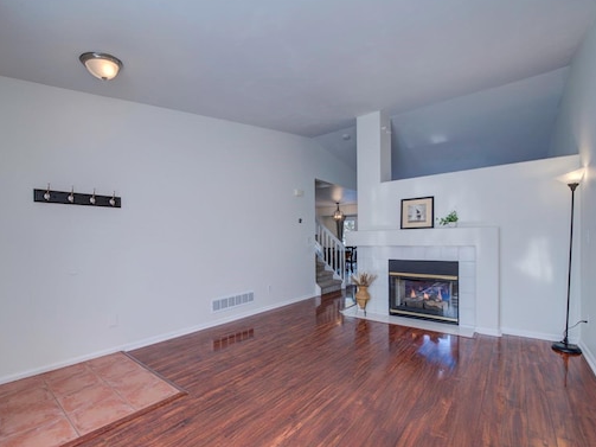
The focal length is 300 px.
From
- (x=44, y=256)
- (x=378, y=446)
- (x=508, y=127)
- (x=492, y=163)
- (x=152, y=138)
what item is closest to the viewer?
(x=378, y=446)

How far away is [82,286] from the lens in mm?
3239

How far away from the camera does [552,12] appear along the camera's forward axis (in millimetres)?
2543

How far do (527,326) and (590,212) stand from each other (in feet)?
4.97

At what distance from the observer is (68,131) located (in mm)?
3248

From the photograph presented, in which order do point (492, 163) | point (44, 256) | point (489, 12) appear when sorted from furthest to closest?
point (492, 163) > point (44, 256) > point (489, 12)

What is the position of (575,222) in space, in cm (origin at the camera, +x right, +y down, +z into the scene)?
(312, 0, 334)

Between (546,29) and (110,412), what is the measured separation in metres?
4.94

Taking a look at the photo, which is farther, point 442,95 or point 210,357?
point 442,95

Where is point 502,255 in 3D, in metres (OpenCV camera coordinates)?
(2.62, 0.42, 3.78)

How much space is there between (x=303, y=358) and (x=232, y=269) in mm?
2003

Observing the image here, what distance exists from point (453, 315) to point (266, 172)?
3648 mm

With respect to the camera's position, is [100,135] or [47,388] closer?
[47,388]

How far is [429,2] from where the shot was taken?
2342 millimetres

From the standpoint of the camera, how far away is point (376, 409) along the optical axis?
2171mm

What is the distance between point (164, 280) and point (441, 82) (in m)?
4.25

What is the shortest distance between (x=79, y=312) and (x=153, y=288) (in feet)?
2.53

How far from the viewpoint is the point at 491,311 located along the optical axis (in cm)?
374

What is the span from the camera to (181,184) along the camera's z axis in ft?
13.5

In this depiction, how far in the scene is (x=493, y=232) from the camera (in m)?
3.76

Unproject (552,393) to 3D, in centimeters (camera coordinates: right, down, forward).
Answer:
(205, 137, 234)

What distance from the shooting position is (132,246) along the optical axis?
363cm

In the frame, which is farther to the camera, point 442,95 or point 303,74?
point 442,95
